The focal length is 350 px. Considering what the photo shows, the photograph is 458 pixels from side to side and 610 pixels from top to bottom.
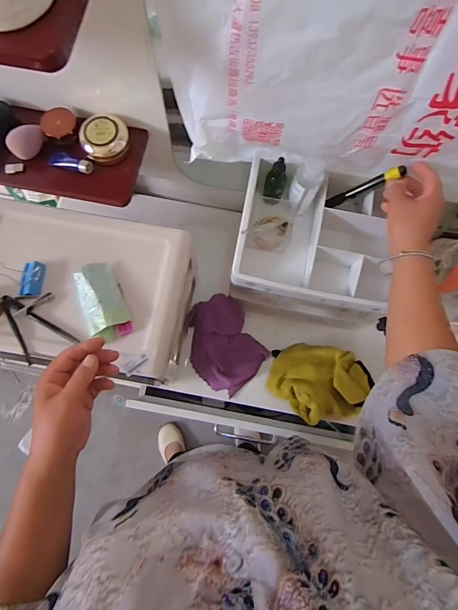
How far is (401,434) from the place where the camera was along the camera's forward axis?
1.097ft

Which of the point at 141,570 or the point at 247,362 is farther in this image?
the point at 247,362

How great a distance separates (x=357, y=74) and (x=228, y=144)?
0.661 ft

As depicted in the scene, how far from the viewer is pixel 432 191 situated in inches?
18.00

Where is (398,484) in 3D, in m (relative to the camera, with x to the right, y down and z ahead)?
(0.164, 0.174, 0.343)

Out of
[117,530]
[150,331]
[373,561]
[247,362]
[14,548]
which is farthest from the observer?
[247,362]

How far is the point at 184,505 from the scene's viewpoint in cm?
31.9

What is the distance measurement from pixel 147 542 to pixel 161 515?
24 mm

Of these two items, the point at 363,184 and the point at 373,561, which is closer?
the point at 373,561

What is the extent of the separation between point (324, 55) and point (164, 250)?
320 mm

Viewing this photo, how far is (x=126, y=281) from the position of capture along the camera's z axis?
1.749ft

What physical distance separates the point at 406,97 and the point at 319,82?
0.327 ft

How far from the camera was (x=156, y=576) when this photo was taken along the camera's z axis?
0.26m

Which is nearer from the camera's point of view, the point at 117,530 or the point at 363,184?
the point at 117,530

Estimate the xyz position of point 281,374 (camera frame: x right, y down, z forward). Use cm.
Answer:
(9.9, 13.1, 66.1)

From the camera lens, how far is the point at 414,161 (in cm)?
49.5

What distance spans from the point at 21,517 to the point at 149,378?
0.690 feet

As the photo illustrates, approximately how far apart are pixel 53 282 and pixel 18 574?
0.36m

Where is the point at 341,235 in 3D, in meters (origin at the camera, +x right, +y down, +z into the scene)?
(0.193, -0.119, 0.608)

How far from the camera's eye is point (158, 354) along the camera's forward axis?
512 mm

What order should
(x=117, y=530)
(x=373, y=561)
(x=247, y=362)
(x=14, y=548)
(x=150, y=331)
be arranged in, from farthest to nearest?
1. (x=247, y=362)
2. (x=150, y=331)
3. (x=14, y=548)
4. (x=117, y=530)
5. (x=373, y=561)

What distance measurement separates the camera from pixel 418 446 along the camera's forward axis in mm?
324

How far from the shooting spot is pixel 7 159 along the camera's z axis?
1.785ft
